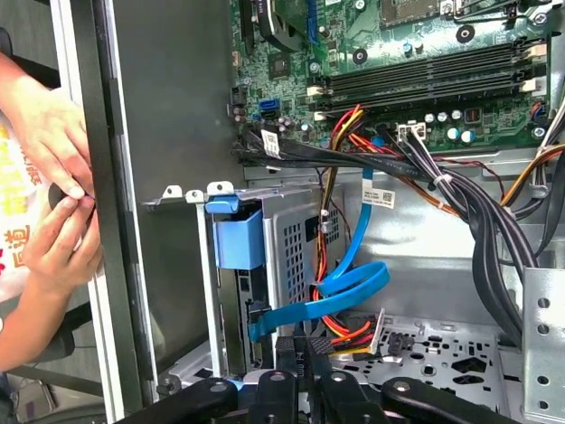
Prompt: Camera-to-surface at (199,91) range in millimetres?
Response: Approx. 292 millimetres

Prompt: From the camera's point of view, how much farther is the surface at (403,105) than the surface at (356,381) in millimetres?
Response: Approx. 145 millimetres

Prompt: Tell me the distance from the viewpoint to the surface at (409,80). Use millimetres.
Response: Approx. 266 millimetres

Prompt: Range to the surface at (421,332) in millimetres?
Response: Approx. 299 millimetres

